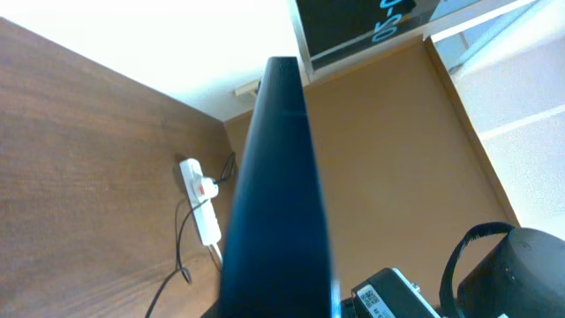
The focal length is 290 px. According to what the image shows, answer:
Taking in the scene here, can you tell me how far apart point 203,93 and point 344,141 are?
498 mm

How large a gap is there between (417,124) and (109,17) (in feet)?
2.933

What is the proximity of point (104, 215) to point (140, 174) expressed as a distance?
0.128 metres

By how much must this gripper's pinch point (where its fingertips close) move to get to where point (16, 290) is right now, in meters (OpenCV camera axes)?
(-0.272, 0.100, 0.196)

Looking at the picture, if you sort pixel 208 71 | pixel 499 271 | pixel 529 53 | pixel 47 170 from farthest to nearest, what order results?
1. pixel 529 53
2. pixel 208 71
3. pixel 47 170
4. pixel 499 271

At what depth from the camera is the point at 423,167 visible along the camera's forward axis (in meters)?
0.942

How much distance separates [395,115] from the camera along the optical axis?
3.213 feet

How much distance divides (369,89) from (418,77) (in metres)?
0.168

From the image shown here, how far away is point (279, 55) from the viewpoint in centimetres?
75.0

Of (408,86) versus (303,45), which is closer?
(303,45)

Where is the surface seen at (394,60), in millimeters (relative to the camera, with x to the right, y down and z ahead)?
(389, -349, 1003)

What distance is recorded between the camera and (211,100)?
0.877m

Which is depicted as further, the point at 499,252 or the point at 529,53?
the point at 529,53

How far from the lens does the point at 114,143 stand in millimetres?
501

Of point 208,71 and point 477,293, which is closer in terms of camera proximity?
point 477,293

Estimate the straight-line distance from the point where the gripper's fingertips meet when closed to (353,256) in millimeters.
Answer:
935

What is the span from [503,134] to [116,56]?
78.00 inches

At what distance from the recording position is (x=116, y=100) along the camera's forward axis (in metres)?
0.551

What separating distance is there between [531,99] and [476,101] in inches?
11.54

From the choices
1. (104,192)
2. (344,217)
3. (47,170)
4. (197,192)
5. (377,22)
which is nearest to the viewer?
(47,170)

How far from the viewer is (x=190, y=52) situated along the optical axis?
23.71 inches

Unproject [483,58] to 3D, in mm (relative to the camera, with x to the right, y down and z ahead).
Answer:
(1209, -610, 1715)

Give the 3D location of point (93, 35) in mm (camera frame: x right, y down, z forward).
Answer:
(-312, -203, 466)

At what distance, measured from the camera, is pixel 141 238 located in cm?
48.2

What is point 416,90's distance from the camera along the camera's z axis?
97.4cm

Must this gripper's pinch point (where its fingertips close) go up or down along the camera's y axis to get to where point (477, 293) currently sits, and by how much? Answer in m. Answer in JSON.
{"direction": "down", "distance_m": 0.052}

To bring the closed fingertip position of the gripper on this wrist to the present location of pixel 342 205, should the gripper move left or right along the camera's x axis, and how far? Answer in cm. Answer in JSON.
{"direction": "right", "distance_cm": 20.1}
